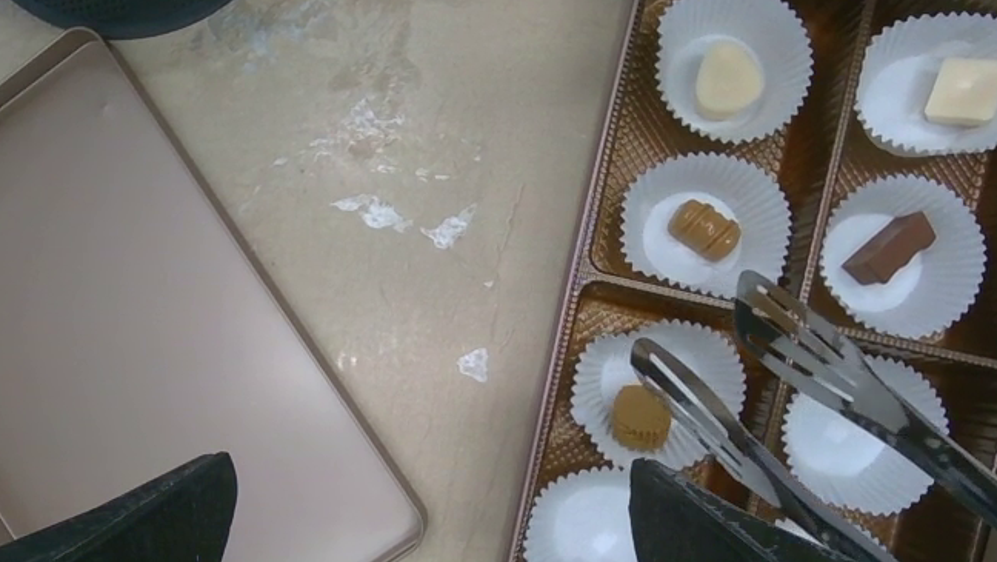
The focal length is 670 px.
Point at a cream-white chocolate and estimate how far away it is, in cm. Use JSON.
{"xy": [973, 80], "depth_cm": 30.1}
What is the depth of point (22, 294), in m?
0.360
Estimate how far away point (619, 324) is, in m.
0.315
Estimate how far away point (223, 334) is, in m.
0.351
